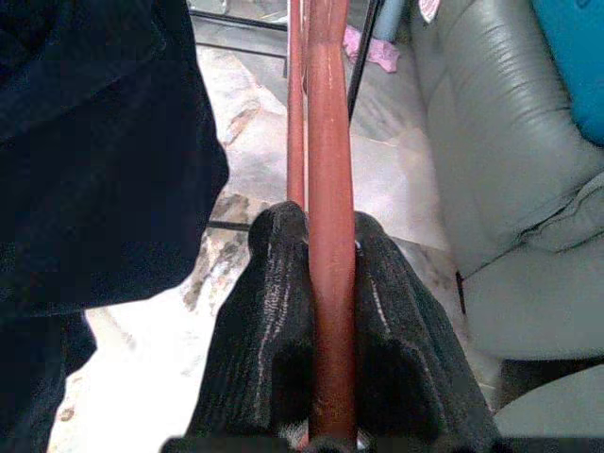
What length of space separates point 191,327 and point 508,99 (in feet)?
2.46

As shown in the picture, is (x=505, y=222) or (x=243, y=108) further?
(x=243, y=108)

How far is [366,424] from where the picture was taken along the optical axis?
0.06 m

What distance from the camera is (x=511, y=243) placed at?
69.1cm

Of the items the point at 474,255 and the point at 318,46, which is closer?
the point at 318,46

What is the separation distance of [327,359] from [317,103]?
0.06 metres

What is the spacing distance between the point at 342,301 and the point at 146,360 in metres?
0.78

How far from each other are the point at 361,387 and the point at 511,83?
787 millimetres

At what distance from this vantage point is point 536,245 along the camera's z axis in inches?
24.94

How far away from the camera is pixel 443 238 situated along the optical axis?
0.98 meters

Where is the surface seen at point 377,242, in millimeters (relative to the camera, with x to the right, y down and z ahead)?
(15, 4, 74)

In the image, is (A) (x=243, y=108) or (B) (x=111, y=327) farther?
(A) (x=243, y=108)

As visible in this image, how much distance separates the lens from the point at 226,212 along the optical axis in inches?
36.29

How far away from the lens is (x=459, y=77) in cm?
85.9

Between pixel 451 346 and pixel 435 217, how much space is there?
3.284 ft

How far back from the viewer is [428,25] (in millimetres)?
1047

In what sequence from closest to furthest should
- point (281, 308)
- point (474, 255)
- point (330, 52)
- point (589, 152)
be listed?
point (281, 308)
point (330, 52)
point (589, 152)
point (474, 255)

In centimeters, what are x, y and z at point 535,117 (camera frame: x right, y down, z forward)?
(38.5, -17.4, 62.9)

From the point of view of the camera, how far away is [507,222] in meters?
0.66

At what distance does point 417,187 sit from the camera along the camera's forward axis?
1045 millimetres

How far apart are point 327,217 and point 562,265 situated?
2.142 ft

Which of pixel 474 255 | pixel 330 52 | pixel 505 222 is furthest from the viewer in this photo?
pixel 474 255

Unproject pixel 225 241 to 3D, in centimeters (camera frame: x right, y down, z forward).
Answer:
(-17.8, 4.2, 88.5)
